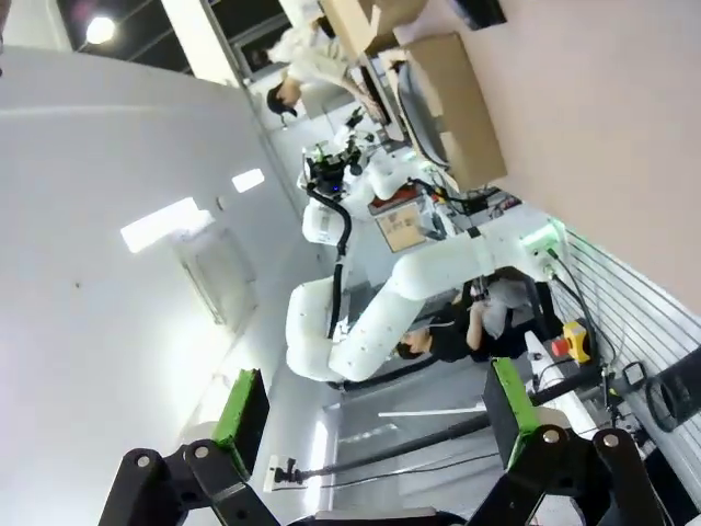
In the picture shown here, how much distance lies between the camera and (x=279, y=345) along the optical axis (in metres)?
3.90

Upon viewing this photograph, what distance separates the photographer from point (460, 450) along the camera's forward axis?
3.65 meters

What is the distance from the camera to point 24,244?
4.900 ft

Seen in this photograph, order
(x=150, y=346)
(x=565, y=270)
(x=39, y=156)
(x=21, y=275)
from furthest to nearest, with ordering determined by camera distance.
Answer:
(x=150, y=346)
(x=39, y=156)
(x=21, y=275)
(x=565, y=270)

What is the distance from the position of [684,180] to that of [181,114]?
4.17 m

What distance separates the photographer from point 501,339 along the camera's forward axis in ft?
9.94

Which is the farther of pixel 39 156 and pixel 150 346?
pixel 150 346

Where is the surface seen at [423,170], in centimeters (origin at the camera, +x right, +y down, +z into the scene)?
(44.4, -61.2, 234.6)

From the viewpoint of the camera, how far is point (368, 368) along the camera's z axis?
0.93 m

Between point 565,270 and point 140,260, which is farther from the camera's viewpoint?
point 140,260

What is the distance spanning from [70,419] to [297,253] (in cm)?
418.6

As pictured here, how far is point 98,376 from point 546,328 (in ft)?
8.47

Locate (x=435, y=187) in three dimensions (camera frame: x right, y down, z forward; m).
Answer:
(0.536, -0.524, 2.438)

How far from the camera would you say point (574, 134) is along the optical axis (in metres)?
0.32

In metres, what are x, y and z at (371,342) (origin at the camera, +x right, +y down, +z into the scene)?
(0.050, 0.165, 0.915)

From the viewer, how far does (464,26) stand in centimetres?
45.1

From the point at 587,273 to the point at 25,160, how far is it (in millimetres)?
2476

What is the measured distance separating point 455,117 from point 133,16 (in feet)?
21.45

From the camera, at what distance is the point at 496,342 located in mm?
3042

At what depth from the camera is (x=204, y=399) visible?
8.094 feet

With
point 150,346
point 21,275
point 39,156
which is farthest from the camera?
point 150,346

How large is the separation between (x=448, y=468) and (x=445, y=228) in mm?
2408
